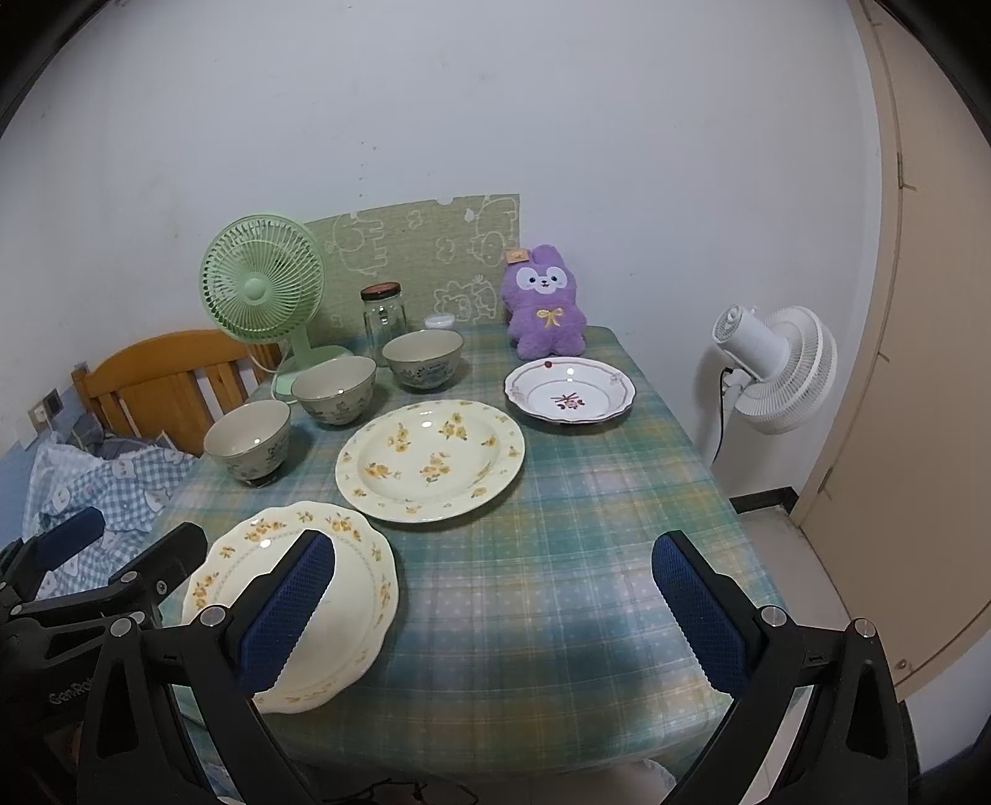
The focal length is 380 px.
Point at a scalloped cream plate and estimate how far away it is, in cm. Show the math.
Position in the image: (435, 459)
Endpoints: (339, 489), (521, 432)
Size in pixels = sqrt((521 - 339)^2 + (489 - 432)^2) = 191 px
True size: about 20.3 cm
Depth = focal length * true size / size in pixels = 380 * 20.3 / 191 = 40.4 cm
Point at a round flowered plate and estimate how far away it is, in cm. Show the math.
Position in the image: (555, 389)
Endpoints: (505, 385), (634, 394)
Size in pixels = sqrt((634 - 505)^2 + (394 - 385)^2) = 129 px
True size: about 17.4 cm
Depth = focal length * true size / size in pixels = 380 * 17.4 / 129 = 51.3 cm
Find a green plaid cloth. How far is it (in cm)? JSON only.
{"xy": [534, 649], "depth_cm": 24.8}
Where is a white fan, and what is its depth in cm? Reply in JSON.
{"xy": [782, 353], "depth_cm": 58.5}
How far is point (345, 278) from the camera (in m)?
0.702
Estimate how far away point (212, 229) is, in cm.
59.4
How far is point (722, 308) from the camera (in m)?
0.747
